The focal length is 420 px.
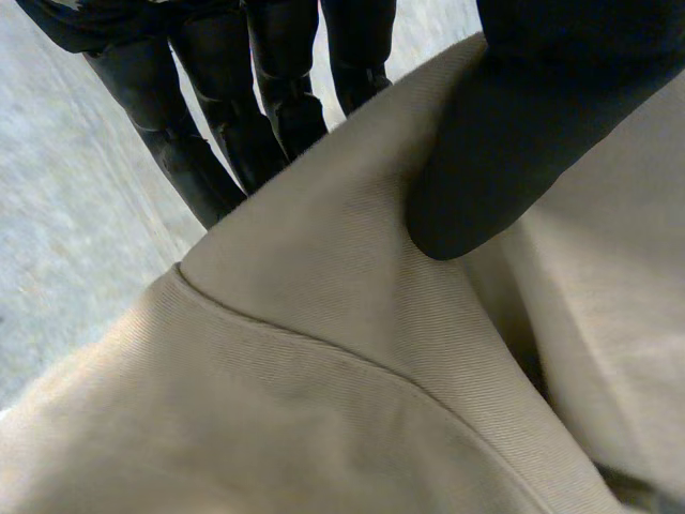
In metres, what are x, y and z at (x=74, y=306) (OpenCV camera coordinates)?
(-0.348, 0.060, 0.539)

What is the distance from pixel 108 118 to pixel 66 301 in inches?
9.45

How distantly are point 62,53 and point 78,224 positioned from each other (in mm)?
205

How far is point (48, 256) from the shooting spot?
519 millimetres

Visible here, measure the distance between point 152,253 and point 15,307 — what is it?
168mm

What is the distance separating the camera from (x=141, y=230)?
56.7 centimetres

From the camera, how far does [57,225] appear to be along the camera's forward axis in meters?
0.519

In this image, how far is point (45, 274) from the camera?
51.9 cm

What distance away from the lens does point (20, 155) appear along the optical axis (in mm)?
492

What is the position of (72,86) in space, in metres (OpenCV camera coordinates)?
(-0.331, -0.213, 0.507)

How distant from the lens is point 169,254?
58.8 centimetres

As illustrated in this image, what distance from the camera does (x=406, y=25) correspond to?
2.365 ft

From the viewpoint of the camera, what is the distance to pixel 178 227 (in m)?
0.589

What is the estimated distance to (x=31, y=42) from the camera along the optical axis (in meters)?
0.483

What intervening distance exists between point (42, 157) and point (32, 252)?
0.115m

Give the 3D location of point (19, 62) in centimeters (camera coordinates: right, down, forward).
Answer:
(-37.3, -22.8, 48.0)

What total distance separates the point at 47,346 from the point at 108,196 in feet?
0.676

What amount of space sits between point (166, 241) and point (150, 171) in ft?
0.315
